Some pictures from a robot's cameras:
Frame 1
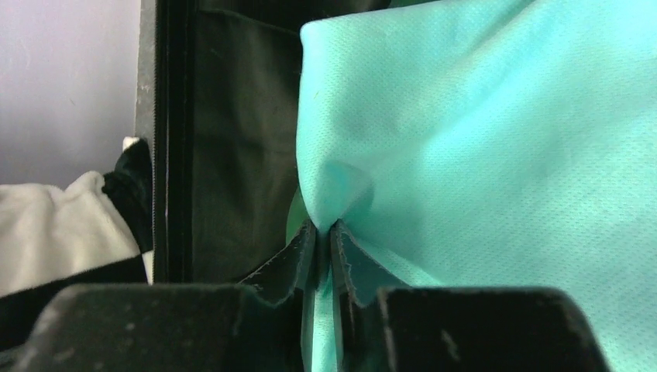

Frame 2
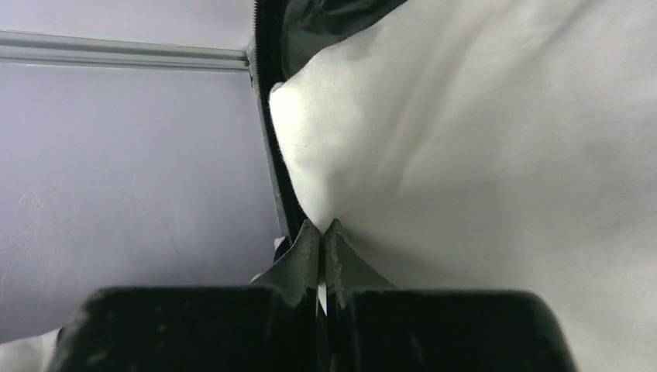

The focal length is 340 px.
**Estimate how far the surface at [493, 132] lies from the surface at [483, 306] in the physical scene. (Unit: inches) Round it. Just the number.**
6

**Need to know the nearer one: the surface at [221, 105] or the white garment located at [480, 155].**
white garment located at [480, 155]

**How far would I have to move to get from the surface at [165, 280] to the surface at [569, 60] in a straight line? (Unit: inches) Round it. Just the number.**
22

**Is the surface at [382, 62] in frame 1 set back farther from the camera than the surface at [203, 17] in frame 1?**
nope

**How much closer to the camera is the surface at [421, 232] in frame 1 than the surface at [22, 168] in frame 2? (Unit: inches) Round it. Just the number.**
11

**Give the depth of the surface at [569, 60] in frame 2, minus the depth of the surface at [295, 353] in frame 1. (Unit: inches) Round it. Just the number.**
3

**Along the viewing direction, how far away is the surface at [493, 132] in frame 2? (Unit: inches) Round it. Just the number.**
6

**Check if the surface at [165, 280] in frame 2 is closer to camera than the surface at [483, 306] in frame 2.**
nope

